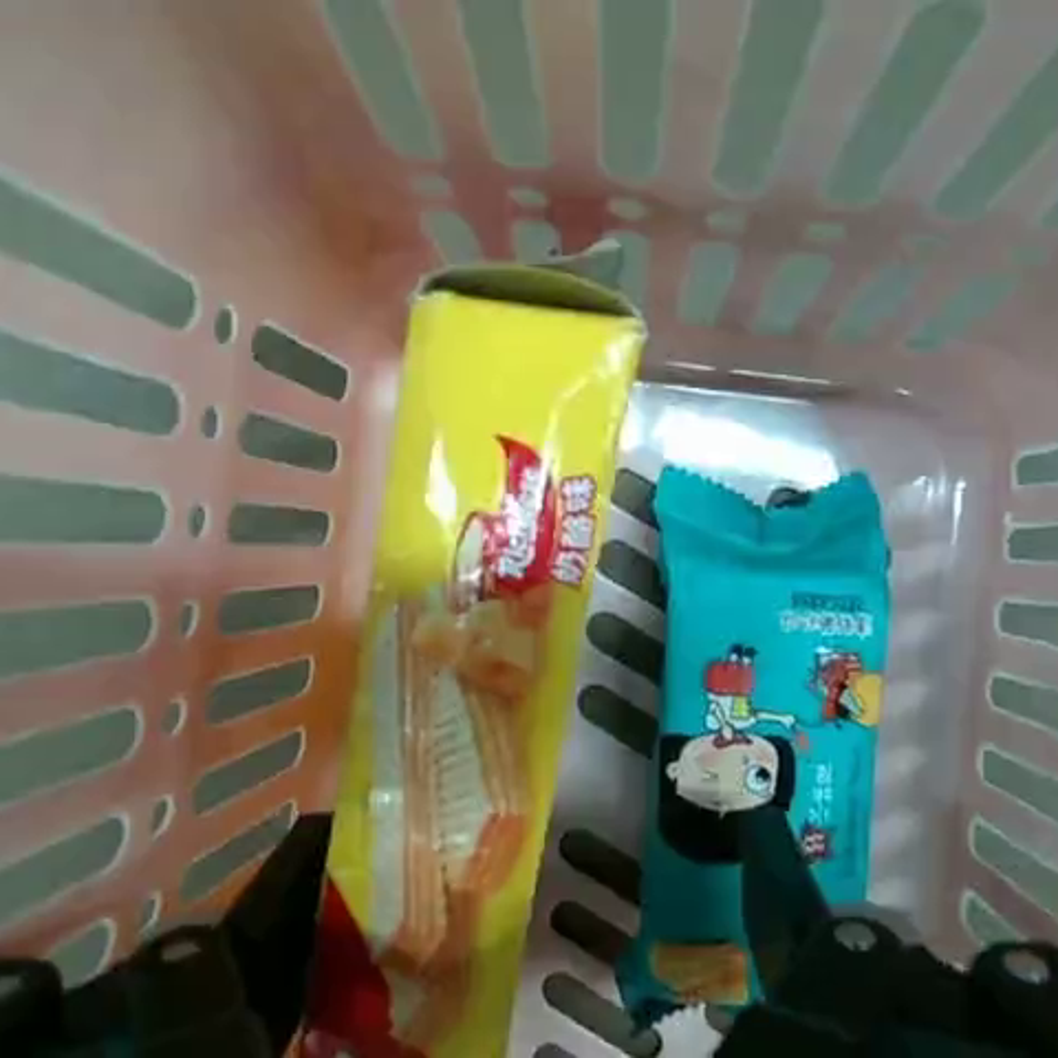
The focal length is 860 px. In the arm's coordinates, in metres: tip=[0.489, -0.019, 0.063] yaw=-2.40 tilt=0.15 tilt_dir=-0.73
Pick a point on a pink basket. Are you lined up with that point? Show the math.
Pink basket: pixel (87, 463)
Going straight down, the gripper lands at: (549, 831)
Gap right in the picture ≈ -0.059 m
Gap up in the picture ≈ 0.062 m
Picture right, in the arm's axes = (cos(yaw), sin(yaw)) = (cos(-2.40), sin(-2.40)) = (-0.737, -0.675)
Picture up, in the arm's axes = (-sin(yaw), cos(yaw)) = (0.675, -0.737)
Move = gap right * picture right + gap up * picture up = -0.059 * (-0.737, -0.675) + 0.062 * (0.675, -0.737) = (0.085, -0.006) m
Goal = tip + move = (0.489, -0.019) + (0.085, -0.006) = (0.574, -0.025) m
Length of the move = sqrt(0.085^2 + (-0.006)^2) = 0.085 m
Lined up (within 0.02 m)? 0.085 >= 0.02, so no
